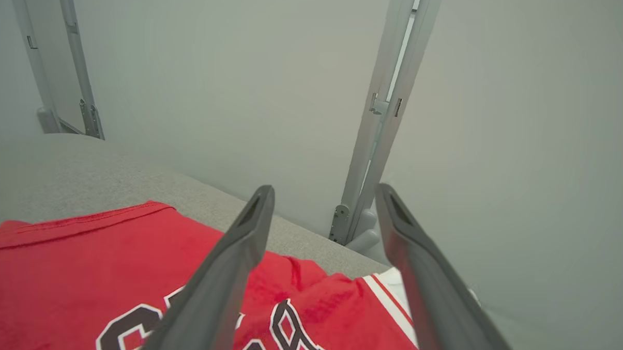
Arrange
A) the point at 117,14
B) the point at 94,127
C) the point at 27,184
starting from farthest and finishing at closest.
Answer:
the point at 94,127 > the point at 117,14 > the point at 27,184

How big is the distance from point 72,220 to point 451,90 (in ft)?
1.619

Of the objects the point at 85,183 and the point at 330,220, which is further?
the point at 330,220

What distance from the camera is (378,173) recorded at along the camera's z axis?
504 millimetres

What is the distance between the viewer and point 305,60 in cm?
45.8

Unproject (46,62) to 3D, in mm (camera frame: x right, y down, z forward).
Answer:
(-827, -352, 753)

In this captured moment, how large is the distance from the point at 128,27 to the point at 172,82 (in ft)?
0.585

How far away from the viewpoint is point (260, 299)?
21.5 cm

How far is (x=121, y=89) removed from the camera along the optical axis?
72.5 centimetres

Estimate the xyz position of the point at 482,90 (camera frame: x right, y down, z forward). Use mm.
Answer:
(248, -123, 360)

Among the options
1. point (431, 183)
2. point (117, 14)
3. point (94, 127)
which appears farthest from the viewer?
point (94, 127)

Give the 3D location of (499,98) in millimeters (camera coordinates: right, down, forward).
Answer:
(269, -109, 355)

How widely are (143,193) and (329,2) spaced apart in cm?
39.1

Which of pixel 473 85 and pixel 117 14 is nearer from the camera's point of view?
pixel 473 85

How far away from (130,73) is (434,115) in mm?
766

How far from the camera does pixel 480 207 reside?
1.433 feet

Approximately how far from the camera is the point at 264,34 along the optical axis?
1.542 ft

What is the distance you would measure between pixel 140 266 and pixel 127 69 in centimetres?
68.4

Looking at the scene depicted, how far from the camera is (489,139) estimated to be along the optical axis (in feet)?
1.261

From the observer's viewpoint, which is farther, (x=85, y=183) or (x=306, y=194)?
(x=306, y=194)

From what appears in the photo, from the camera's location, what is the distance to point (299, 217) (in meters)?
0.664

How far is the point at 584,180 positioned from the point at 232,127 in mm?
653

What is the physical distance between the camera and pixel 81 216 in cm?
24.2
